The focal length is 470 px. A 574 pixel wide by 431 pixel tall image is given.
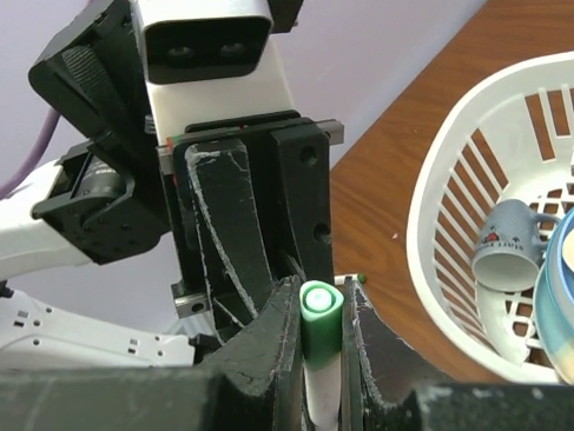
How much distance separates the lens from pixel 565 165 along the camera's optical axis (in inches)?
20.18

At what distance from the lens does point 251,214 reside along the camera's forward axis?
0.594 feet

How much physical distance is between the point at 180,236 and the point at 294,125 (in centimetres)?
7.1

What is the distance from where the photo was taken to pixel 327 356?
0.127 meters

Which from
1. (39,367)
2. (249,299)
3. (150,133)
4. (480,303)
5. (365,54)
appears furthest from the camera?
(365,54)

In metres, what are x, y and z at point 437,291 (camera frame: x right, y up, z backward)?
(0.130, -0.066, -0.390)

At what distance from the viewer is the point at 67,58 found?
8.66 inches

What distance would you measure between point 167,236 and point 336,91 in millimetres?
379

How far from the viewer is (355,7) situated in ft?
2.517

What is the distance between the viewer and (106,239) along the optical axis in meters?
0.301

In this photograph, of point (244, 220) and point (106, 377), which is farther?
point (244, 220)

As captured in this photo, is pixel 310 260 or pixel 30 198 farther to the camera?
pixel 30 198

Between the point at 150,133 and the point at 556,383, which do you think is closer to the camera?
the point at 556,383

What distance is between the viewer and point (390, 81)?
0.846 meters

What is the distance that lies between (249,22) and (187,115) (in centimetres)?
4.9

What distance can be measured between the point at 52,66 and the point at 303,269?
15.3cm

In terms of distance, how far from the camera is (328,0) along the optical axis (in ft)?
2.438

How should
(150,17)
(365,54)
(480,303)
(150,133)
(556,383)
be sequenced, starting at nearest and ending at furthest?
(556,383)
(150,17)
(150,133)
(480,303)
(365,54)

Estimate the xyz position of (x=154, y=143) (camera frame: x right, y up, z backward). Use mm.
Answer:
(-72, 40, -263)

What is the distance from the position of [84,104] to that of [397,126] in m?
0.619

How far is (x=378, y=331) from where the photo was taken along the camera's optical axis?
0.097 metres

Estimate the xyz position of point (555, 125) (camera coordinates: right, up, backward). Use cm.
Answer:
(30.1, 10.2, -49.8)

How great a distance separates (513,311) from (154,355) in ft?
1.258
